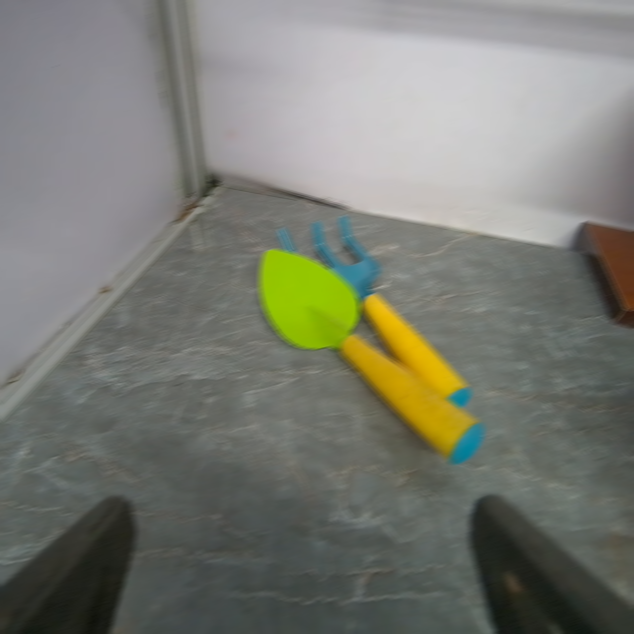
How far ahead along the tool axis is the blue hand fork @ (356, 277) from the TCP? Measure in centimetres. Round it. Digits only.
23
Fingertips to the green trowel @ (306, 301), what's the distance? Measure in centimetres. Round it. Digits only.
21
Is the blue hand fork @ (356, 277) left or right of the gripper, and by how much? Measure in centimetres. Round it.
right: 5
